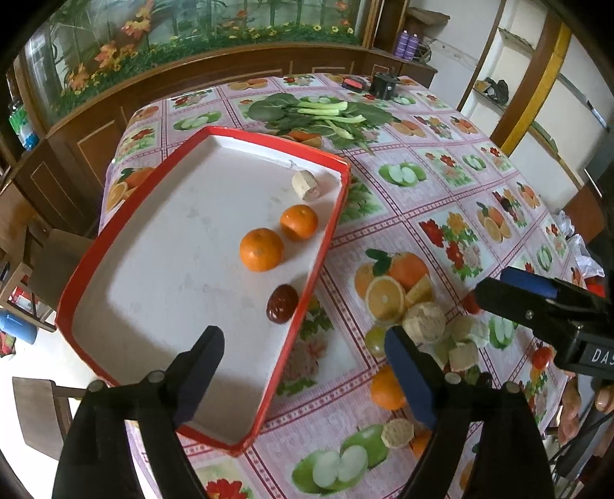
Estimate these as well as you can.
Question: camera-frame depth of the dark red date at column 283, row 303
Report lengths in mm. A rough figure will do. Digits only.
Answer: 171

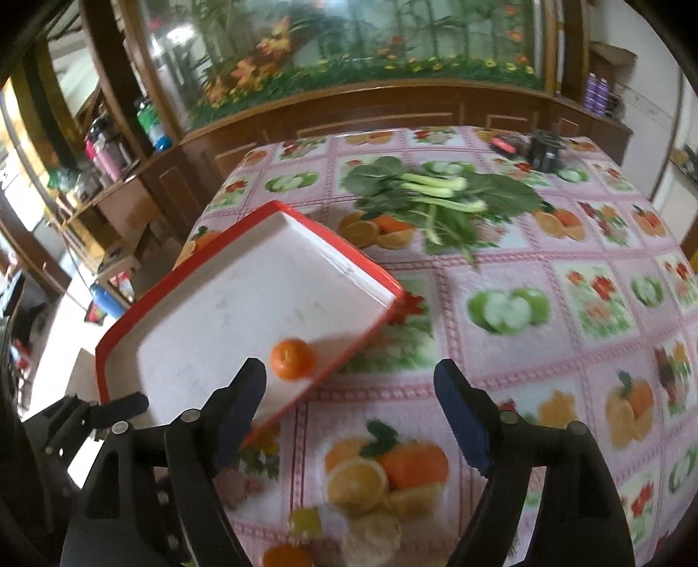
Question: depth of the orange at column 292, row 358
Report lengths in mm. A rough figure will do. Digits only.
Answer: 185

